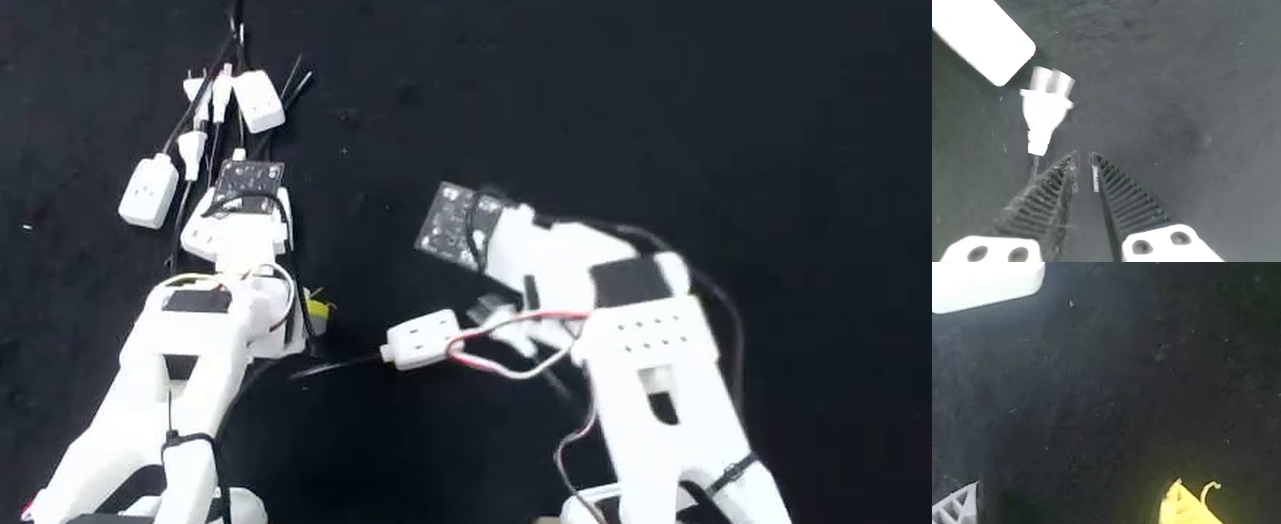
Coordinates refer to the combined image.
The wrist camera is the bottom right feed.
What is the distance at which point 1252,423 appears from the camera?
0.139 metres

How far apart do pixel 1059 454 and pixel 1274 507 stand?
6.0 centimetres

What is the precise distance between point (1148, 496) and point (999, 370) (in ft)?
0.173

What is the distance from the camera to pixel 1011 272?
107 mm

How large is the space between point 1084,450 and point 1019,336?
0.114 feet

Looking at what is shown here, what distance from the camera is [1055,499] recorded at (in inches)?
5.14

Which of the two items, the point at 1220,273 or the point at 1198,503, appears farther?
the point at 1220,273

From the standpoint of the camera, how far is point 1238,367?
0.138 meters

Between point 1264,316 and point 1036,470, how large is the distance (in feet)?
0.237

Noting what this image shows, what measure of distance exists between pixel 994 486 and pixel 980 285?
0.053 metres

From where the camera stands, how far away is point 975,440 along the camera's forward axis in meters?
0.127

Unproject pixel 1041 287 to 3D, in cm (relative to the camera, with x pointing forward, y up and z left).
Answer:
(12.9, 2.7, 1.7)

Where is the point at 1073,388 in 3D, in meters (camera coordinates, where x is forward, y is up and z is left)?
(0.131, 0.001, 0.009)

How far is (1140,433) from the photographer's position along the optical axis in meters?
0.134

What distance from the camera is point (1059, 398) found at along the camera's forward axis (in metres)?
0.130

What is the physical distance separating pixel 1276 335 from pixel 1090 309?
49 mm

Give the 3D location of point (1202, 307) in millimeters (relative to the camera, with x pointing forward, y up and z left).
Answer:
(136, 22, -25)

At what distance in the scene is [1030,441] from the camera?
0.129 metres

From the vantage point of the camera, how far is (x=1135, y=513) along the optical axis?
13.4 centimetres
